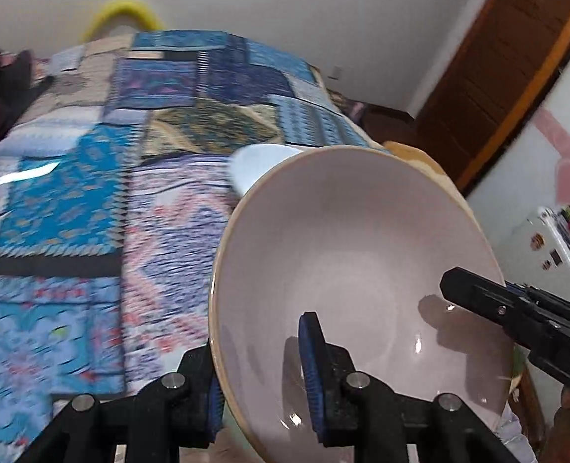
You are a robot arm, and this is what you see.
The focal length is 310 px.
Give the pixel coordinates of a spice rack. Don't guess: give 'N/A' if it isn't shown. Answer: N/A
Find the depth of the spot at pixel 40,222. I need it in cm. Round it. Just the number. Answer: 26
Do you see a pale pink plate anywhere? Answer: yes
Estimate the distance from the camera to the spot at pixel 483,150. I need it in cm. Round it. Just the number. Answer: 115
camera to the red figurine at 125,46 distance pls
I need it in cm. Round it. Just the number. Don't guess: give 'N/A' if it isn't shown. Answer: N/A
